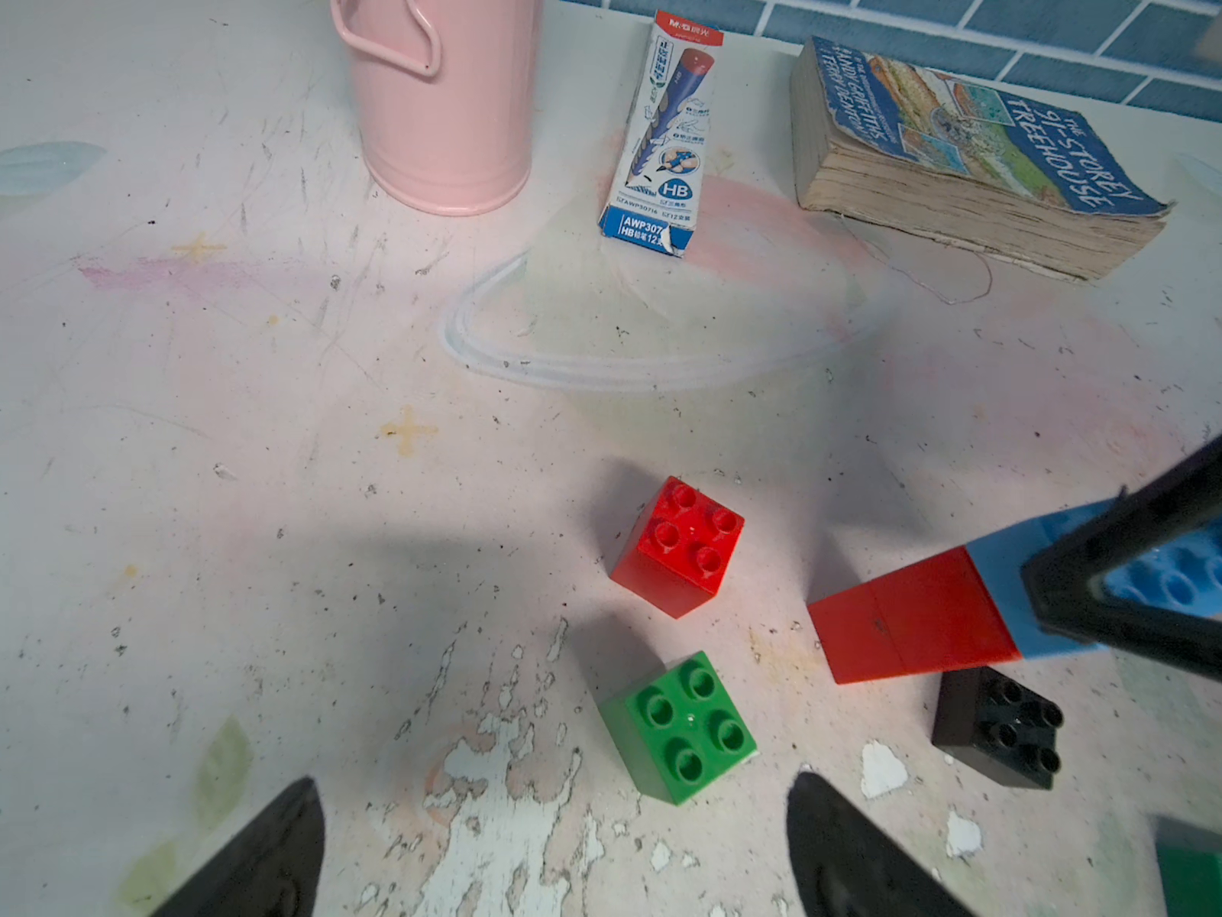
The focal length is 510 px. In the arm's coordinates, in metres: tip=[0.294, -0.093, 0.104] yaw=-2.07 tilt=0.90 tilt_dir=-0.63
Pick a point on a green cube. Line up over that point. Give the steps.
Green cube: at (675, 724)
Where the gripper would land: (509, 760)
Gap right in the picture ≈ 0.048 m
Gap up in the picture ≈ 0.010 m
Picture right, in the arm's axes = (cos(yaw), sin(yaw)) = (cos(-2.07), sin(-2.07)) = (-0.479, -0.878)
Picture up, in the arm's axes = (-sin(yaw), cos(yaw)) = (0.878, -0.479)
Move = gap right × picture right + gap up × picture up = 0.048 × (-0.479, -0.878) + 0.010 × (0.878, -0.479) = (-0.014, -0.047) m
Target = tip + move = (0.294, -0.093) + (-0.014, -0.047) = (0.280, -0.140) m
Length of the move = √((-0.014)² + (-0.047)²) = 0.049 m
Lined up to begin with (within 0.02 m)? 0.049 ≥ 0.02, so no
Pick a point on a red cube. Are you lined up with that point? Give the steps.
Red cube: at (686, 533)
Where the gripper would land: (509, 760)
Gap right in the picture ≈ 0.058 m
Gap up in the picture ≈ 0.069 m
Picture right, in the arm's axes = (cos(yaw), sin(yaw)) = (cos(-2.07), sin(-2.07)) = (-0.479, -0.878)
Picture up, in the arm's axes = (-sin(yaw), cos(yaw)) = (0.878, -0.479)
Move = gap right × picture right + gap up × picture up = 0.058 × (-0.479, -0.878) + 0.069 × (0.878, -0.479) = (0.033, -0.084) m
Target = tip + move = (0.294, -0.093) + (0.033, -0.084) = (0.327, -0.177) m
Length of the move = √(0.033² + (-0.084)²) = 0.090 m
Lined up (within 0.02 m)? 0.090 ≥ 0.02, so no
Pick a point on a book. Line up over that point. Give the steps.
Book: at (930, 154)
Where the gripper would land: (509, 760)
Gap right in the picture ≈ 0.228 m
Gap up in the picture ≈ 0.293 m
Picture right, in the arm's axes = (cos(yaw), sin(yaw)) = (cos(-2.07), sin(-2.07)) = (-0.479, -0.878)
Picture up, in the arm's axes = (-sin(yaw), cos(yaw)) = (0.878, -0.479)
Move = gap right × picture right + gap up × picture up = 0.228 × (-0.479, -0.878) + 0.293 × (0.878, -0.479) = (0.148, -0.341) m
Target = tip + move = (0.294, -0.093) + (0.148, -0.341) = (0.442, -0.434) m
Length of the move = √(0.148² + (-0.341)²) = 0.372 m
Lined up to begin with (within 0.02 m)? 0.372 ≥ 0.02, so no
